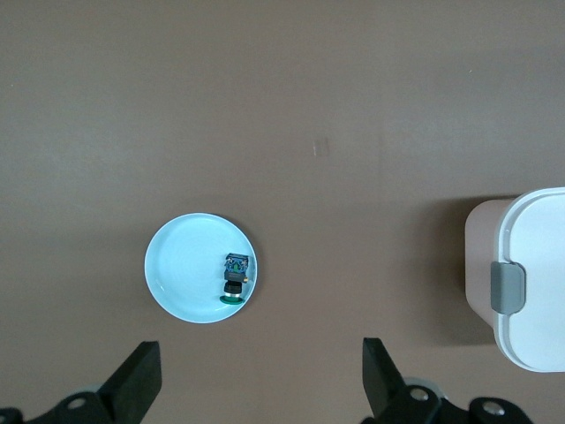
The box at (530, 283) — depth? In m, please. 0.415 m
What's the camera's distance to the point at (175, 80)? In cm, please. 54.3 cm
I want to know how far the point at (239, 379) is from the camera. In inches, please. 23.5 in
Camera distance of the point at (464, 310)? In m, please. 0.578 m
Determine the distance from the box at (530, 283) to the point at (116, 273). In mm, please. 610 mm
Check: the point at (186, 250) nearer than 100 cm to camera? yep
